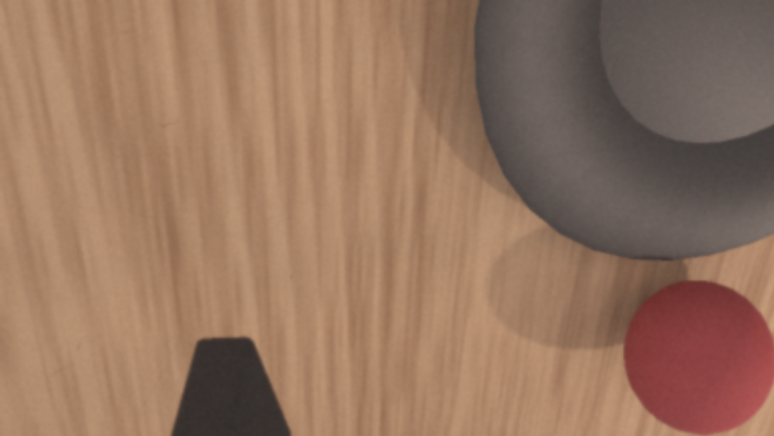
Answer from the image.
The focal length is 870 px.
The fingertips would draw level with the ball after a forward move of 10.1 cm.
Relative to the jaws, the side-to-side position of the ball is 5.0 cm to the right.
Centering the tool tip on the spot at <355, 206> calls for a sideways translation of 6.3 cm to the left.
